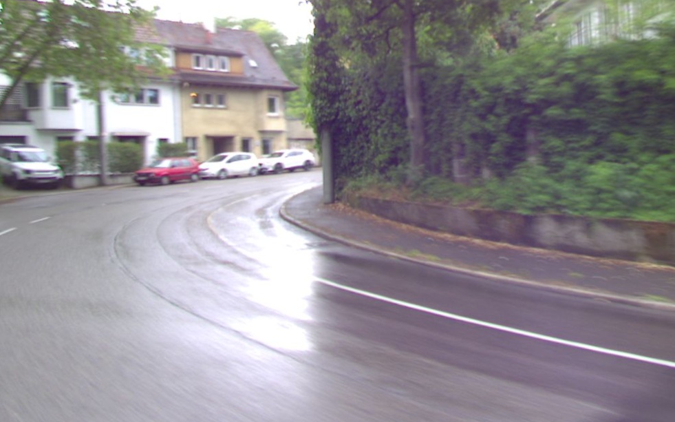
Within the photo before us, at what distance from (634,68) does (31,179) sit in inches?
1223

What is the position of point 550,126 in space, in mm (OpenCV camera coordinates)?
(3562, -1361, 11084)

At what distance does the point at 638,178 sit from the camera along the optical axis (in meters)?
10.0

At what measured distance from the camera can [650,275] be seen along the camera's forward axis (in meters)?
8.68

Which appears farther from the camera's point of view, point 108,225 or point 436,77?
point 108,225

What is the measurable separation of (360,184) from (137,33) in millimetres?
19137

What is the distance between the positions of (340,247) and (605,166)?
4964mm

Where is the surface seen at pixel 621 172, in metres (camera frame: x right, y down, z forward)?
(4.39, -0.57, 10.21)

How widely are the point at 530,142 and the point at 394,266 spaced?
3.22 m

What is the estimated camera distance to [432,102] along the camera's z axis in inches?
561

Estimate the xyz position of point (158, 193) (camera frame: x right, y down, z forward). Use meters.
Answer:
(-9.41, -0.97, 37.84)

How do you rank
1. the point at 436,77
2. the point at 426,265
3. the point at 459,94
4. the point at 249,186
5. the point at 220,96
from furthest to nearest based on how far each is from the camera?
the point at 220,96 > the point at 249,186 > the point at 436,77 > the point at 459,94 > the point at 426,265

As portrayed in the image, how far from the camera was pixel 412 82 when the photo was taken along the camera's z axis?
14.5 metres

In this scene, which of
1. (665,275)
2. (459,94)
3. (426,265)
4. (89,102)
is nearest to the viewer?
(665,275)

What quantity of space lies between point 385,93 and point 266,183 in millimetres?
28592

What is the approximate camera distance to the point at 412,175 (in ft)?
47.2

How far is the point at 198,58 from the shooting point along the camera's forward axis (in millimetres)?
45569

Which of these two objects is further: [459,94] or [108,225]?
[108,225]

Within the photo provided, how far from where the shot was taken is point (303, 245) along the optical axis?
1417 cm

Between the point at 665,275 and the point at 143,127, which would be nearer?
the point at 665,275

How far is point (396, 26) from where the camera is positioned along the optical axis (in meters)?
16.4

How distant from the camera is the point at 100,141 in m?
41.7

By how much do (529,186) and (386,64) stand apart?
8392 millimetres
